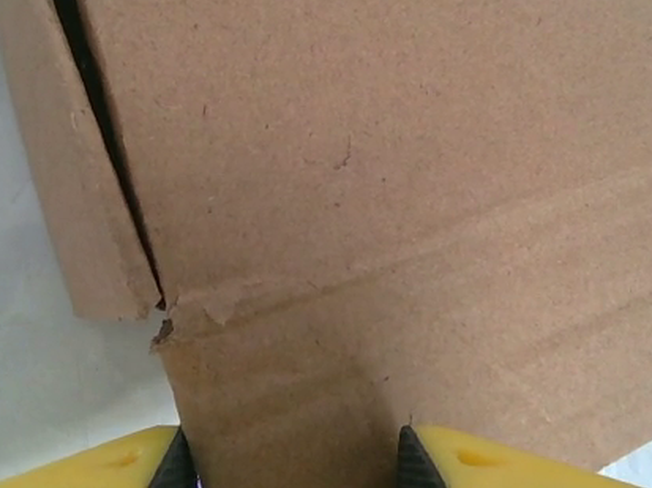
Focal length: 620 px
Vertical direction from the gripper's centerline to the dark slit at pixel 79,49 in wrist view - Up
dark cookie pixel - No dark cookie in this image
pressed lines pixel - 553,270
